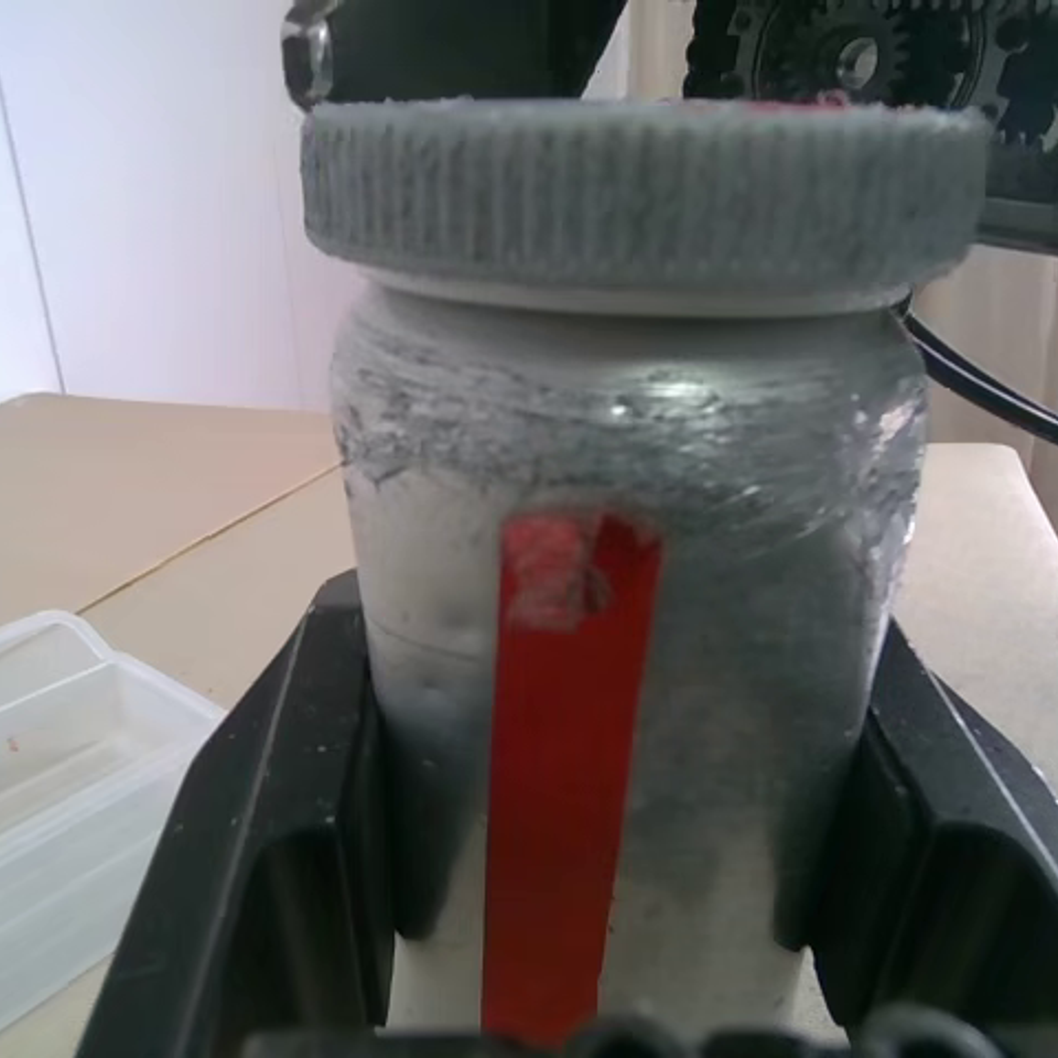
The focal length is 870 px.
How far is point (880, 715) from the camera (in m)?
0.066
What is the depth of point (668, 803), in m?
0.061
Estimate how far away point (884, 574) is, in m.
0.062
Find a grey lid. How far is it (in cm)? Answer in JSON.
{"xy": [816, 230], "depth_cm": 5.2}
